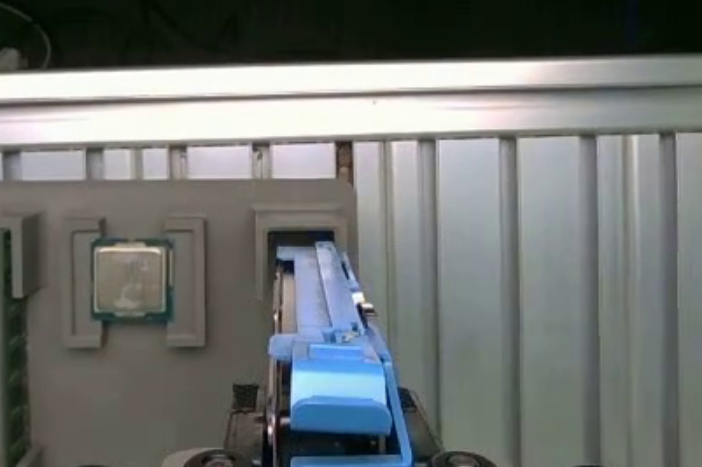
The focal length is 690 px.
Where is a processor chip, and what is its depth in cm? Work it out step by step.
Pixel: (130, 282)
Edge pixels: (130, 240), (130, 319)
Apparent span = 319 - 240 = 79 px
Actual span ≈ 3.6 cm
Distance from the camera = focal length · actual span / apparent span = 690 · 3.6 / 79 = 31.4 cm
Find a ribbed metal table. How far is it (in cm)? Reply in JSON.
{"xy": [606, 296], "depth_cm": 34.1}
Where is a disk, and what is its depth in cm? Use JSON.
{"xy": [321, 306], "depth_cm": 17.5}
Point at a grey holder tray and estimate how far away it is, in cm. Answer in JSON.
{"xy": [130, 422], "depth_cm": 32.6}
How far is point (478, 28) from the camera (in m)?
1.186
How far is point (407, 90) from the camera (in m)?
0.335
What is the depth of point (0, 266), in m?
0.300
